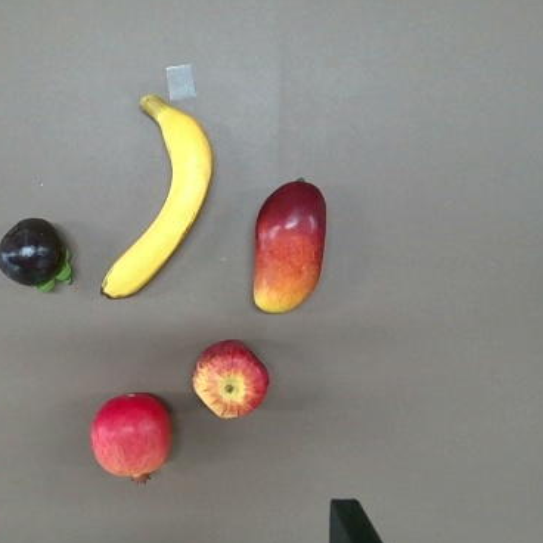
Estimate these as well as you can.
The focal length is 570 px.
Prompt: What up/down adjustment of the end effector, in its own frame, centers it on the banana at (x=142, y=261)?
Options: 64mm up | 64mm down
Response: 64mm up

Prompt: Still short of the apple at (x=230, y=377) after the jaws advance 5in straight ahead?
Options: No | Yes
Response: Yes

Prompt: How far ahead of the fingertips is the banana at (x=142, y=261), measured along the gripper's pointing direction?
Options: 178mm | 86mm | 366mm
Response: 366mm

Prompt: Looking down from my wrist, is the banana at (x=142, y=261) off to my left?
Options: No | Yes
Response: Yes

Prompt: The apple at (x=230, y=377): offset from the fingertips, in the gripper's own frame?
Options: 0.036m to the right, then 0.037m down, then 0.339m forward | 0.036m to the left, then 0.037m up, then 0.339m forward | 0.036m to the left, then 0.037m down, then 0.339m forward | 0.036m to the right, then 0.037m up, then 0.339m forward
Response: 0.036m to the right, then 0.037m down, then 0.339m forward

